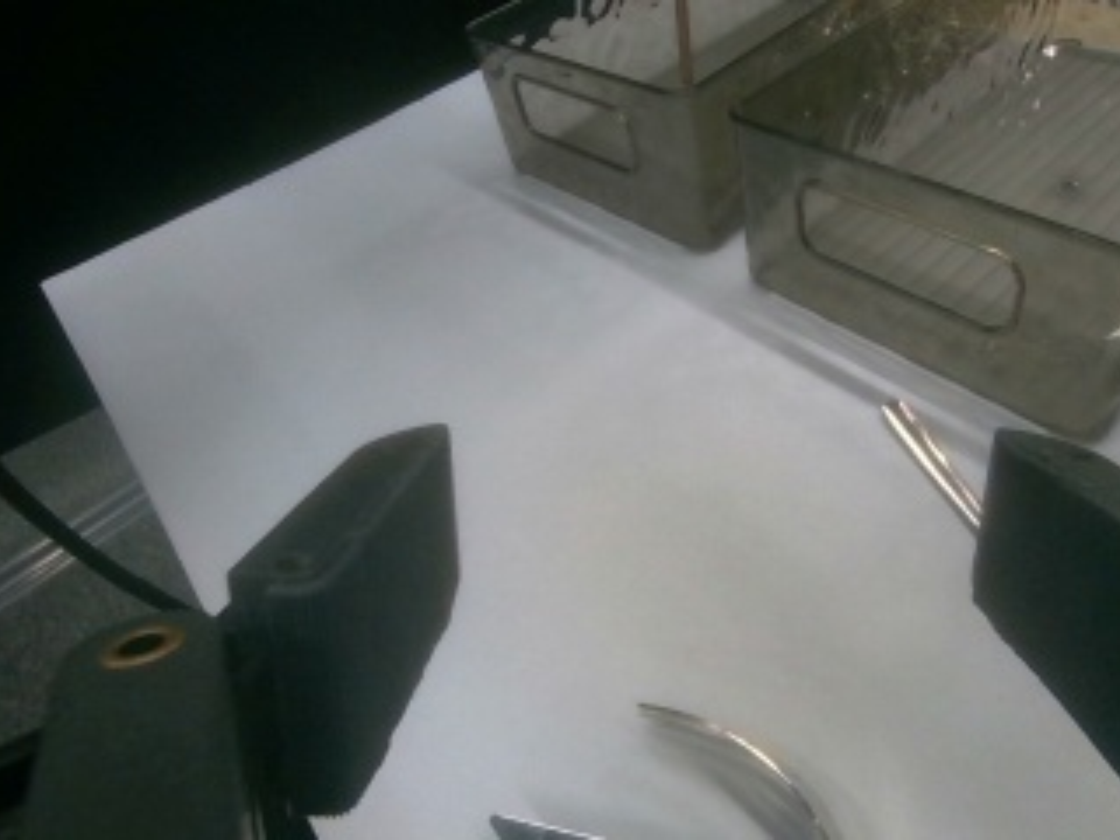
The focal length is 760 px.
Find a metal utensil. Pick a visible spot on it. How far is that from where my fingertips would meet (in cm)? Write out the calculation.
Where the fingertips would meet: pixel (705, 478), depth ≈ 11.2 cm
Metal utensil: pixel (740, 757), depth ≈ 20.0 cm
Ahead = object depth - fingertip depth = 20.0 - 11.2 = 8.8 cm
Right of the fingertips ≈ 1.6 cm
Down from the fingertips ≈ 8.0 cm
Straight-line distance = √(ahead² + right² + down²) = √(8.8² + 1.6² + 8.0²) = 12.0 cm
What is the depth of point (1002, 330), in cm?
23.6
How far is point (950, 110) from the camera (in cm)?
37.8
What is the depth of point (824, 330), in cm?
29.9
